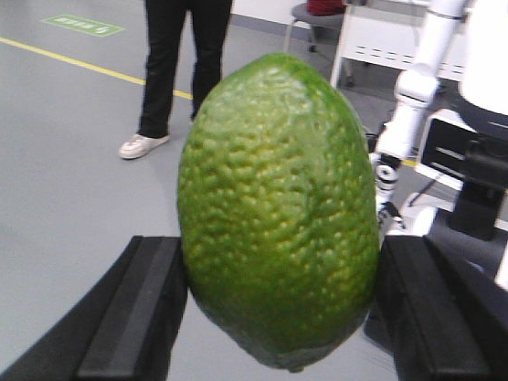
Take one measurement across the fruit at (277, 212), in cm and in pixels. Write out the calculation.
Actual span: about 4.9 cm
Edges: (180, 224), (373, 201)
Span in the image = sqrt((373 - 180)^2 + (224 - 201)^2) = 194 px
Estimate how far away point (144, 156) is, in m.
2.42
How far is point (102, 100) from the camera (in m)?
2.94
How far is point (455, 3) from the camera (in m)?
1.10
